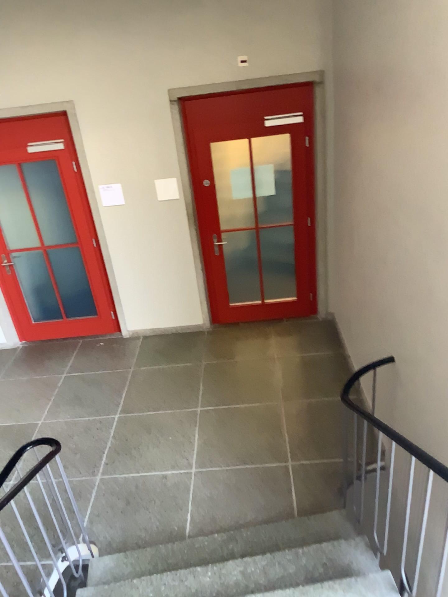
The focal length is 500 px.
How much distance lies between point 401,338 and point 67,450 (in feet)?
8.98

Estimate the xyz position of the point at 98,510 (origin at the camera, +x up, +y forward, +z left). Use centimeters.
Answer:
(-150, 346, 89)

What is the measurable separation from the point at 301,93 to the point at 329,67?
0.32m

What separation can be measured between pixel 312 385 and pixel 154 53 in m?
3.18

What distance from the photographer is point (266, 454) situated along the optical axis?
3.79 meters

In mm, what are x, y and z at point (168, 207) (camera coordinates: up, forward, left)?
(871, 4832, 555)

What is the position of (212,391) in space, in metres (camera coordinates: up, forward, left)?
(-0.87, 4.54, 0.12)

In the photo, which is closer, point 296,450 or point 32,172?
point 296,450

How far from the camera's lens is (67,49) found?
4.20 meters

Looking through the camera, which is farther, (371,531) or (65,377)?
(65,377)

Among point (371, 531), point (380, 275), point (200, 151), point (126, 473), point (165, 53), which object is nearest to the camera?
point (371, 531)

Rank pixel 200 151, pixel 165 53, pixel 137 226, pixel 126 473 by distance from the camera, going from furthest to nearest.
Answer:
pixel 137 226
pixel 200 151
pixel 165 53
pixel 126 473

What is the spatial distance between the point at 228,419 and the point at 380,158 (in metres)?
2.39

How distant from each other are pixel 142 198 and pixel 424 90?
10.3ft

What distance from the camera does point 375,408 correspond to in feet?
11.5

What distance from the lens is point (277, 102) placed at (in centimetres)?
444

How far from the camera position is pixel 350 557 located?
2641 millimetres

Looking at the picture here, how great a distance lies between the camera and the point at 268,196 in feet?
16.0

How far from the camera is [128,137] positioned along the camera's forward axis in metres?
4.53

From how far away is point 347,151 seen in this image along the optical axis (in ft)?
12.8

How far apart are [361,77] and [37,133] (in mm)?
2950

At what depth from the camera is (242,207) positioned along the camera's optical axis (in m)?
4.95

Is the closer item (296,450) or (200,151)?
(296,450)
